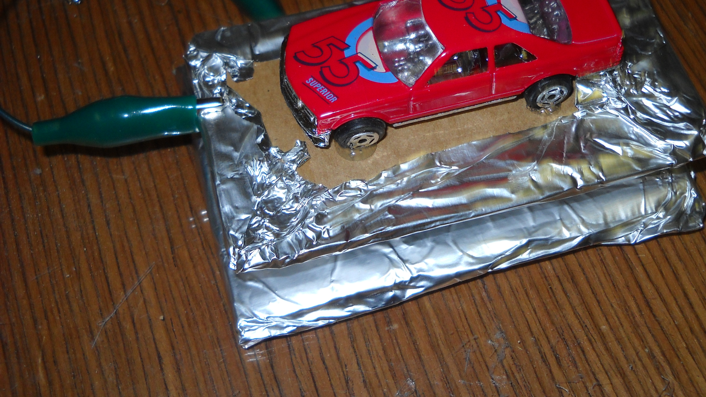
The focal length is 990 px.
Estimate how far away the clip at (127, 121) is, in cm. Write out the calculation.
Opposite edges: (32, 137), (222, 103)
Actual size ≈ 4.8 cm
Size in pixels = √((222 - 32)² + (137 - 103)²) = 193 px
Depth = focal length × actual size / size in pixels = 990 × 4.8 / 193 = 24.6 cm
